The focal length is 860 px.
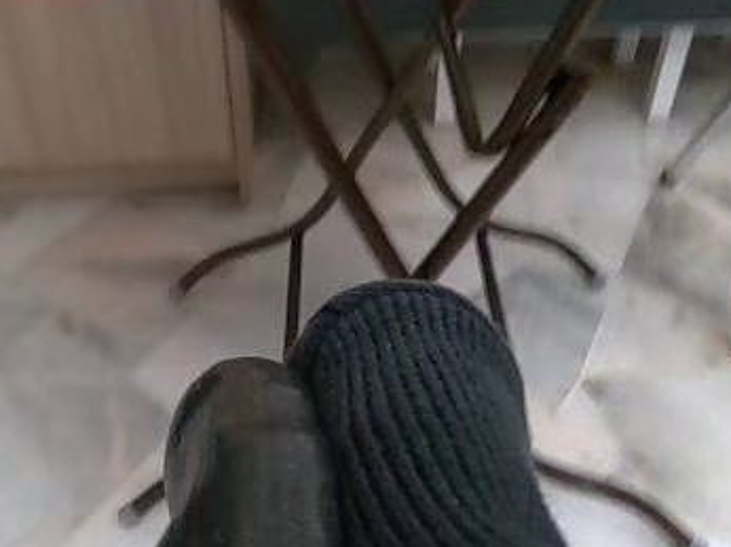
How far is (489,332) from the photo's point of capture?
0.300 feet

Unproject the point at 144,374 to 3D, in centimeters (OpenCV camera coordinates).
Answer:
(-29.1, 13.3, 110.5)

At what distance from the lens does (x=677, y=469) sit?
1033mm

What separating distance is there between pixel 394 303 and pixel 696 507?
100.8 cm

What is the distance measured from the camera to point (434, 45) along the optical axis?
972mm

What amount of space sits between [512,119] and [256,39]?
238mm

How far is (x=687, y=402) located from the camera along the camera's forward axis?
3.676 ft

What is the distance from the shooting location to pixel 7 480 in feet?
3.137

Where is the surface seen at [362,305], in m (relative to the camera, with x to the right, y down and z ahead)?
(-0.001, 0.003, 0.090)

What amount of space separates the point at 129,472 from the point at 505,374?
0.960 meters

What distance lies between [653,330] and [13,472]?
2.808 ft

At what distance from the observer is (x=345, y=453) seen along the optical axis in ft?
0.237

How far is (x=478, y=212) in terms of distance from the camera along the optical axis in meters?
0.758

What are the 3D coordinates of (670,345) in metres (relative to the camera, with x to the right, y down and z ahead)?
(0.402, 0.098, 1.200)

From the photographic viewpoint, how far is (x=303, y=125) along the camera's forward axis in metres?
0.685

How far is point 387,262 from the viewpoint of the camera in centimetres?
74.3

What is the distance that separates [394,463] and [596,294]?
4.099 feet

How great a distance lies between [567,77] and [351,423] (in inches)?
27.29
